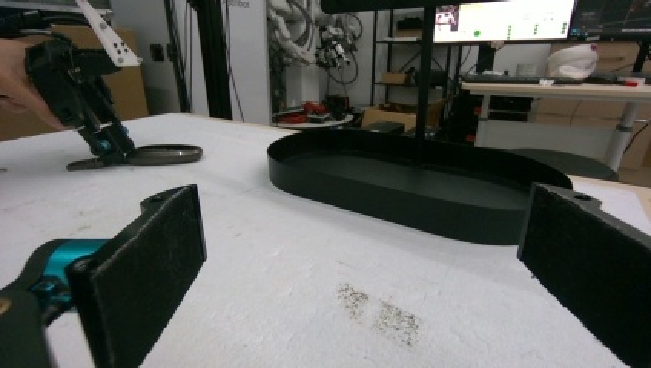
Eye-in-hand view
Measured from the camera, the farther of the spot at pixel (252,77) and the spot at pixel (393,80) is the spot at pixel (393,80).
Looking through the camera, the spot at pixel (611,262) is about 0.07m away.
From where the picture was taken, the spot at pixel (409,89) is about 3.16m away.
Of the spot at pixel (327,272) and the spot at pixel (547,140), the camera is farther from the spot at pixel (547,140).
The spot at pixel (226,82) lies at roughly 1.51m from the camera.
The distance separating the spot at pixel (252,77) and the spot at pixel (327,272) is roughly 2.54m.
